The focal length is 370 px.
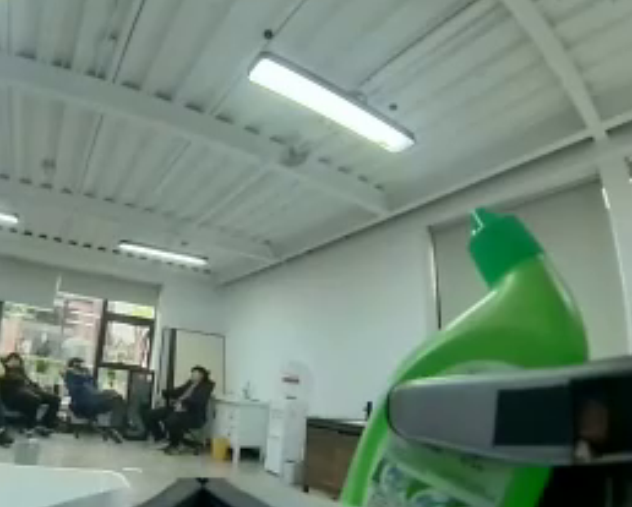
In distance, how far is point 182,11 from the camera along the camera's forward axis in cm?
179.6

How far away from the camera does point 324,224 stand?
4444mm

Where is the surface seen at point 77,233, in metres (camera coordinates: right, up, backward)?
(-3.018, 0.315, -4.086)

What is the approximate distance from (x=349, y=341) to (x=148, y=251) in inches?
101.97

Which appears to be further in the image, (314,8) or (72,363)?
(72,363)

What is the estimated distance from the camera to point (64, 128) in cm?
252.8

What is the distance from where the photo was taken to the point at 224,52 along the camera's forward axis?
2.116 metres

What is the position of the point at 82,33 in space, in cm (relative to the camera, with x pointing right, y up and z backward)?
(-129.1, 138.8, -176.7)

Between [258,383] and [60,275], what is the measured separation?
307.5cm

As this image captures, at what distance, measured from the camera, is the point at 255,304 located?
5270 millimetres

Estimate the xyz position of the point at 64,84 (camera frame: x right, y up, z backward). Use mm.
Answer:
(-1546, 1173, -1949)

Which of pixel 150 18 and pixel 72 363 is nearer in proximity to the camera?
pixel 150 18

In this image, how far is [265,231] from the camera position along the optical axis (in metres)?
4.743

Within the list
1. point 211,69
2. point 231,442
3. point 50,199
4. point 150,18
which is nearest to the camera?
point 150,18

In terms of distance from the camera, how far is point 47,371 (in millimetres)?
3640

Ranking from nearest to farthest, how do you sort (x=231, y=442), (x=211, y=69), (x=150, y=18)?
(x=150, y=18) → (x=211, y=69) → (x=231, y=442)

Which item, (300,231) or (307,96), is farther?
(300,231)

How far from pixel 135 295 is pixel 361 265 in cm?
296.3

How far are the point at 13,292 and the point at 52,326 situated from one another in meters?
0.690

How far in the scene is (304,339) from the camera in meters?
4.456

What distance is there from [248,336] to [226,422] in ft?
4.207

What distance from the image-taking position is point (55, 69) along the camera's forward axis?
1921mm

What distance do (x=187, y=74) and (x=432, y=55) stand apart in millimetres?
1536
